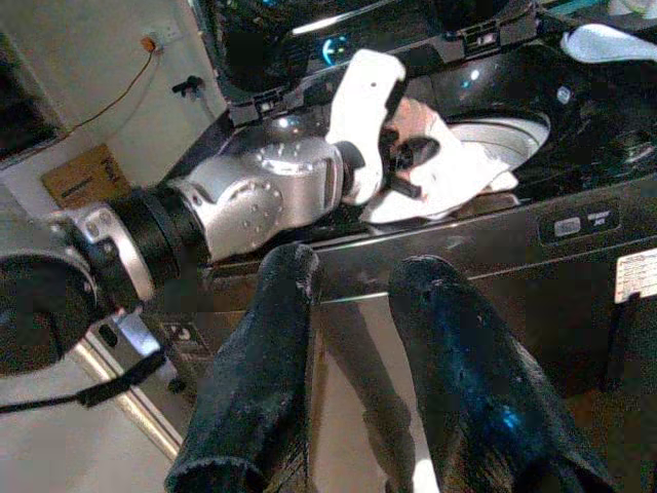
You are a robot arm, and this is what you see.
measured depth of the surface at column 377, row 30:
61.0 centimetres
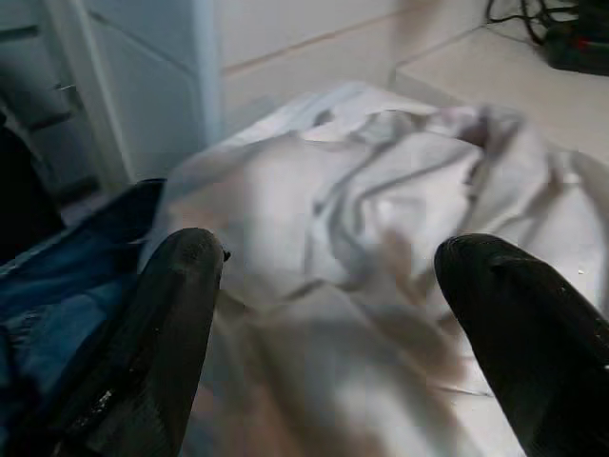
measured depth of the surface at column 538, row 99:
33.6 centimetres
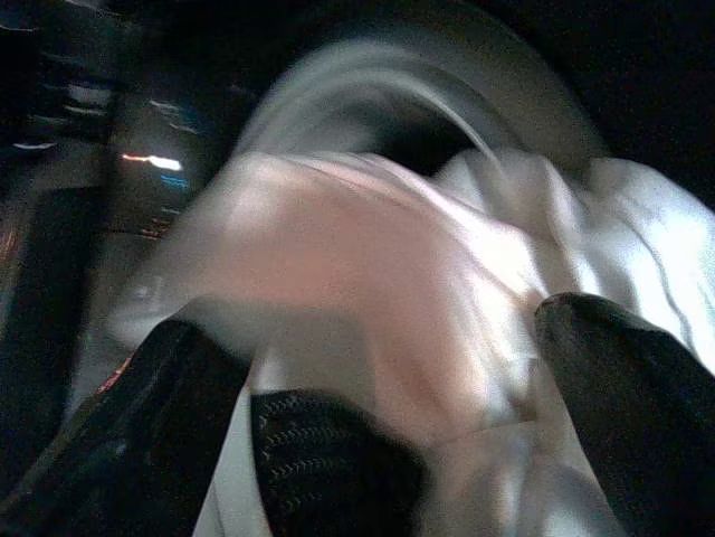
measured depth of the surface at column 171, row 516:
6.3 centimetres
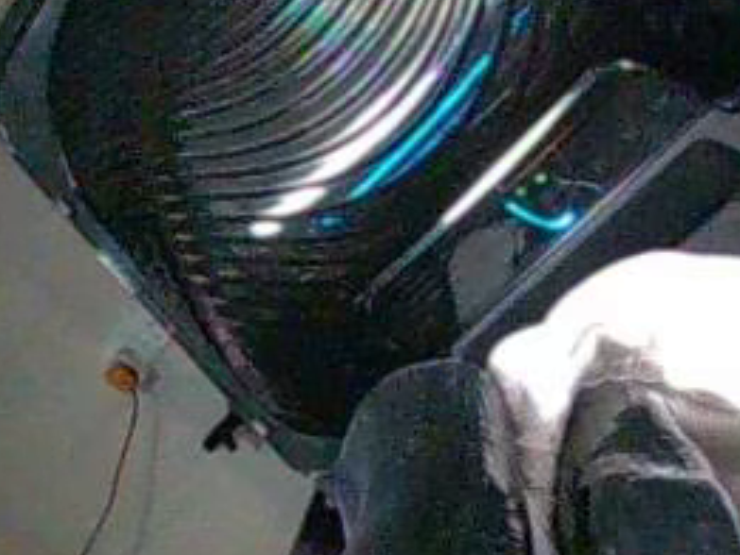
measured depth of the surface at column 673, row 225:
67.6 centimetres
